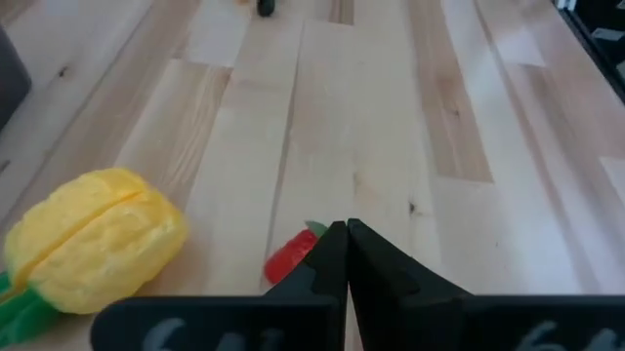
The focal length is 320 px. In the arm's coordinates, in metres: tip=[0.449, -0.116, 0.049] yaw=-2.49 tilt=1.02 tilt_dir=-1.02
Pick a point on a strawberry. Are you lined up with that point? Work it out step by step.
Strawberry: pixel (287, 257)
Going straight down, the gripper lands at: (321, 282)
Gap right in the image ≈ -0.017 m
Gap up in the image ≈ 0.006 m
Image right, in the arm's axes = (cos(yaw), sin(yaw)) = (cos(-2.49), sin(-2.49)) = (-0.795, -0.606)
Image up, in the arm's axes = (-sin(yaw), cos(yaw)) = (0.606, -0.795)
Move = gap right * image right + gap up * image up = -0.017 * (-0.795, -0.606) + 0.006 * (0.606, -0.795) = (0.017, 0.006) m
New position = tip + move = (0.449, -0.116) + (0.017, 0.006) = (0.466, -0.110) m
Distance to move = sqrt(0.017^2 + 0.006^2) = 0.018 m
Lined up (within 0.02 m)? 0.018 < 0.02, so yes
